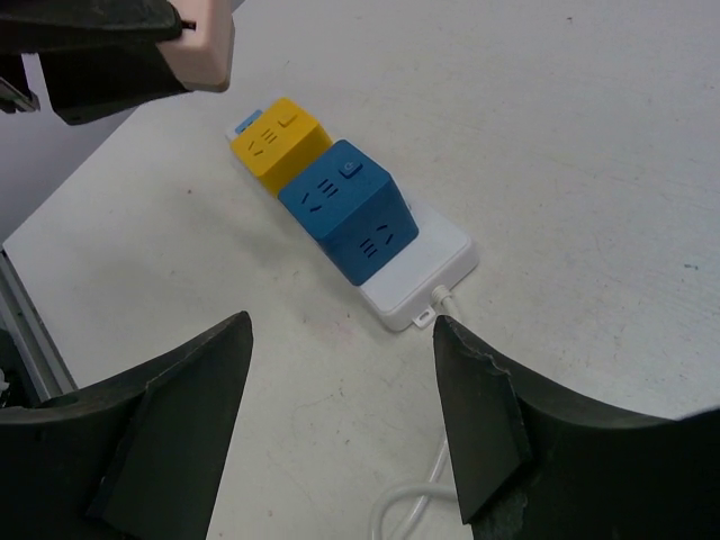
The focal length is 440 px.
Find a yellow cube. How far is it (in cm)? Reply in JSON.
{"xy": [286, 140], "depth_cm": 31.0}
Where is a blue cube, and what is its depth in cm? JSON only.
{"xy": [345, 199], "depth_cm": 26.0}
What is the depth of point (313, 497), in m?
0.272
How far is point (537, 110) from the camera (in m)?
0.352
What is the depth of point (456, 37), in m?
0.437
